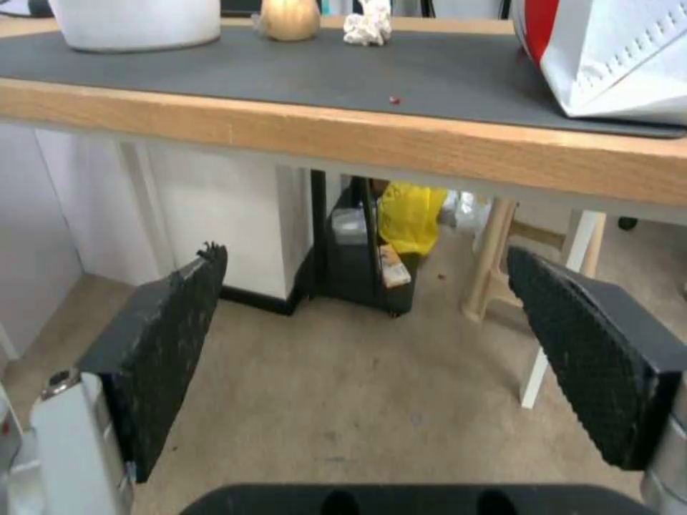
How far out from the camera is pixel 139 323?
3.52 inches

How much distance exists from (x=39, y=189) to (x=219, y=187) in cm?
66.6

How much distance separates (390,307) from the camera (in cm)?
127.7

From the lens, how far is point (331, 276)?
1357mm

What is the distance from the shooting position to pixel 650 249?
5.312 ft

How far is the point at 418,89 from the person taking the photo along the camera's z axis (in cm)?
29.1

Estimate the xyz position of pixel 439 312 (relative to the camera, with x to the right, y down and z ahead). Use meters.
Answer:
(0.355, 0.164, 1.299)

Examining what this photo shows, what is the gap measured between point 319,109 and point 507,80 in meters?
0.18

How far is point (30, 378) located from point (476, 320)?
1.51 meters

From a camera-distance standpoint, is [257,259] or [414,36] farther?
[257,259]

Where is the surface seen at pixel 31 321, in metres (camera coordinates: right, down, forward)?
(-1.097, 0.177, 1.204)

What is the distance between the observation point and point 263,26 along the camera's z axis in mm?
495

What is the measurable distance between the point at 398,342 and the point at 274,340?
16.78 inches

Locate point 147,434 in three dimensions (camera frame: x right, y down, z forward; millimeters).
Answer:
(-49, 33, 85)

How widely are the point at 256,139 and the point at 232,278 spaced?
3.739 ft

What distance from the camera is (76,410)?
71mm

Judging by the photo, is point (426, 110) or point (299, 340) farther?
point (299, 340)

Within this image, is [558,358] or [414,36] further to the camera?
[414,36]

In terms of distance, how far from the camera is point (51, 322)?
4.169 ft

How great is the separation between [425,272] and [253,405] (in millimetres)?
800

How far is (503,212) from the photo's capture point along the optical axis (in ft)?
3.87

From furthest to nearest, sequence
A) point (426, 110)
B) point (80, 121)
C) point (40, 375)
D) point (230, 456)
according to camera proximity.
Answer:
1. point (40, 375)
2. point (230, 456)
3. point (80, 121)
4. point (426, 110)

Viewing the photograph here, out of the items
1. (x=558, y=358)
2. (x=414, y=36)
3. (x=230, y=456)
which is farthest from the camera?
(x=230, y=456)
